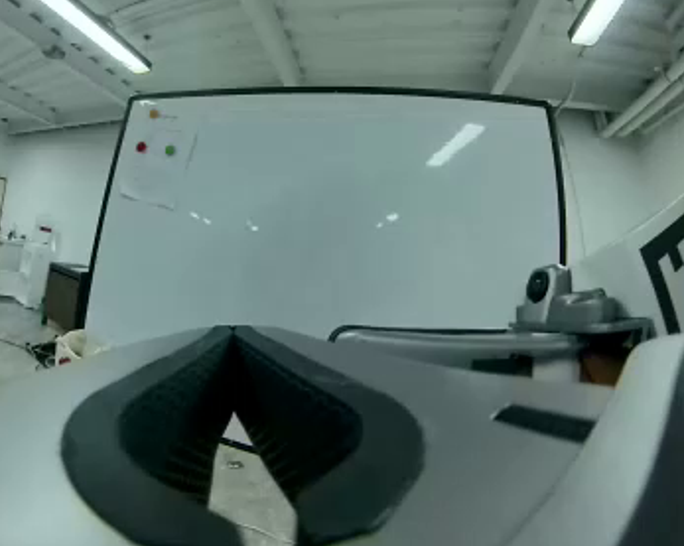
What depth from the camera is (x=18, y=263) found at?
102.89 inches

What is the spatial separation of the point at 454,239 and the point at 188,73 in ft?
9.39

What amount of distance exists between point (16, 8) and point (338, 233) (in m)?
2.97

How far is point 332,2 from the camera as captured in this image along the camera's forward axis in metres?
1.48

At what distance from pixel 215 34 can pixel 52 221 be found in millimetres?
3518

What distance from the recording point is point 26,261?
8.405ft

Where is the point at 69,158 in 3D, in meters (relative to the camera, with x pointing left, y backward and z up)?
(3.712, -2.745, 1.418)

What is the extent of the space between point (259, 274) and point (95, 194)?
3643mm

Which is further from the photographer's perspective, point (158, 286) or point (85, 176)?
point (85, 176)

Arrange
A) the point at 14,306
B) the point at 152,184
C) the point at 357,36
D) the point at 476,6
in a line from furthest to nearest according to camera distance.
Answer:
1. the point at 14,306
2. the point at 357,36
3. the point at 476,6
4. the point at 152,184

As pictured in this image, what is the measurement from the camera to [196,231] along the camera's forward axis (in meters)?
0.67

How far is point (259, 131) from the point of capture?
663 millimetres

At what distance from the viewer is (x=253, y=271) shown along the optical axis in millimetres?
678

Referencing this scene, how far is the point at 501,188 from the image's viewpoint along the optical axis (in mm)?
683

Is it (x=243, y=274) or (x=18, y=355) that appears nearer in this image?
(x=243, y=274)

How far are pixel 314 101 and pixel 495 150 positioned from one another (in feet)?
1.48

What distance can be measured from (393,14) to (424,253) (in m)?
1.92

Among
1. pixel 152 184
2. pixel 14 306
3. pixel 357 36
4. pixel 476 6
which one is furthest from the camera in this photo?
pixel 14 306

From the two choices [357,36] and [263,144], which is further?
[357,36]

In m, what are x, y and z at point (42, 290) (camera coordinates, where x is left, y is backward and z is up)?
(3.864, -2.761, -0.553)

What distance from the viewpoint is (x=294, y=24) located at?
1.66 metres

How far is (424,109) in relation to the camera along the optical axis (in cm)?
66.9

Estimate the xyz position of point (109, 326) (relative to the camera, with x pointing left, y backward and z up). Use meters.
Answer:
(0.613, -0.675, -0.190)
